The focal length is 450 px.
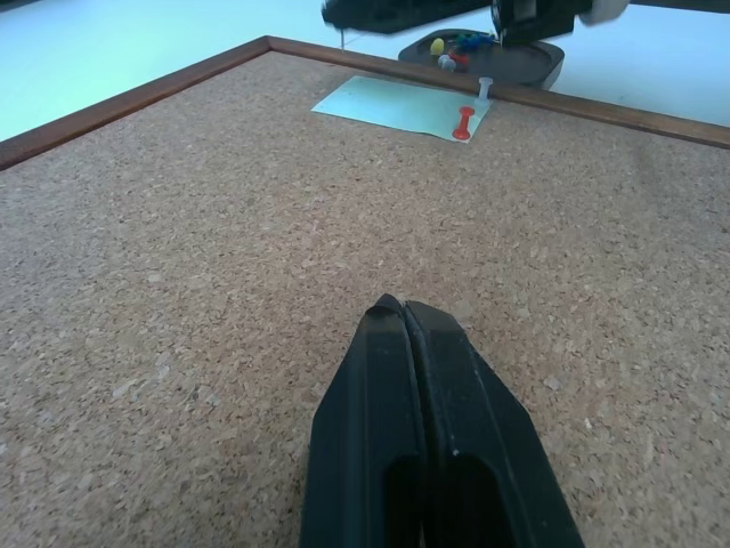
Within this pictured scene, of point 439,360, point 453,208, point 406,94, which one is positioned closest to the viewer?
point 439,360

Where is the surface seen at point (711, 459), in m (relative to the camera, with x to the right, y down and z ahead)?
(0.070, 0.037, 0.090)

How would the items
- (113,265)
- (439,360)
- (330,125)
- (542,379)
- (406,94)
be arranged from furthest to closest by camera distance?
(406,94)
(330,125)
(113,265)
(542,379)
(439,360)

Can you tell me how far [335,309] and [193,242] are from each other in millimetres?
52

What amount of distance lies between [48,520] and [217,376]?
39 mm

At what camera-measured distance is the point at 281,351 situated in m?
0.108

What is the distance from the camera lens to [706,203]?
6.13 inches

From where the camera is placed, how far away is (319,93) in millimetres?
223

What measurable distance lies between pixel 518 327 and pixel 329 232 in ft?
0.206

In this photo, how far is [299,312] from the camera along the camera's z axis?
0.117 m

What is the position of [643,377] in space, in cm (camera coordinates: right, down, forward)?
(6.5, 2.3, 10.4)

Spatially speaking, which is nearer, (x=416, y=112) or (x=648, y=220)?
(x=648, y=220)

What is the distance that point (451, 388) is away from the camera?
6.9 centimetres

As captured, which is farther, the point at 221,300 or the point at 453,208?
the point at 453,208

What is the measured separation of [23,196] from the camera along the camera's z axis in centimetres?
15.4

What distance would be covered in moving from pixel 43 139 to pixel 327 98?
12.3cm

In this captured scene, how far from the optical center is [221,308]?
0.385 feet

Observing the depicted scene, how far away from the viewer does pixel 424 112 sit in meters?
0.207

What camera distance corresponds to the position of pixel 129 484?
8.5cm

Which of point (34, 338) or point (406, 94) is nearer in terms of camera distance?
point (34, 338)

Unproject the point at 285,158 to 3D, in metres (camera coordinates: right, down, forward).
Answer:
(-0.031, -0.047, 0.175)

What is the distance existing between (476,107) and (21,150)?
0.193 m

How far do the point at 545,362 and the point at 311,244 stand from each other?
0.073 metres
